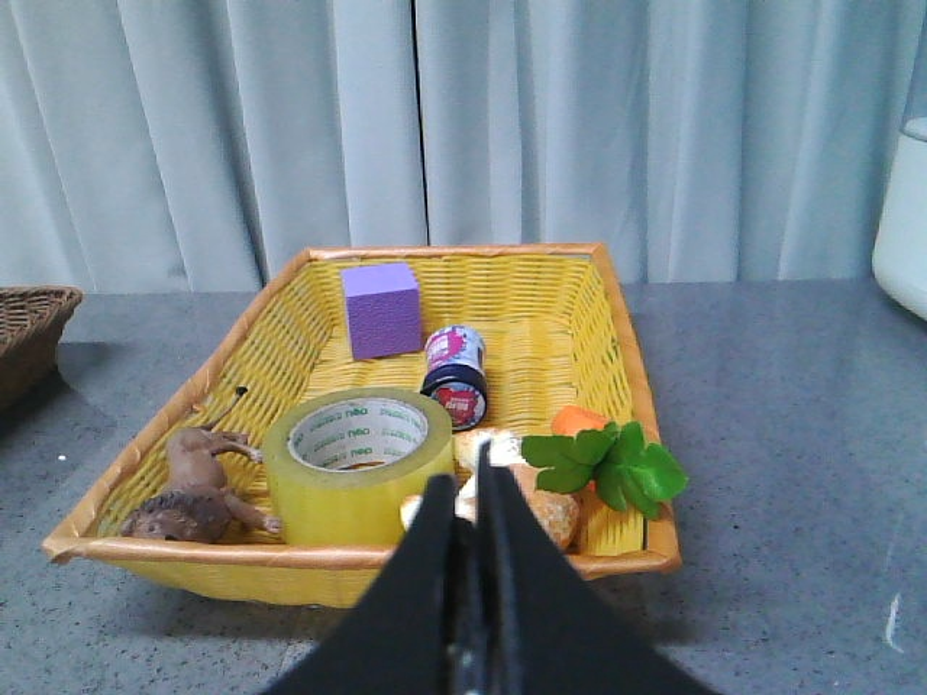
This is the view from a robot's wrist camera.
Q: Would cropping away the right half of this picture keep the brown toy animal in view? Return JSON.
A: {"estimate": "yes"}
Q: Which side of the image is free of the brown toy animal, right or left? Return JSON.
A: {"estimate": "right"}
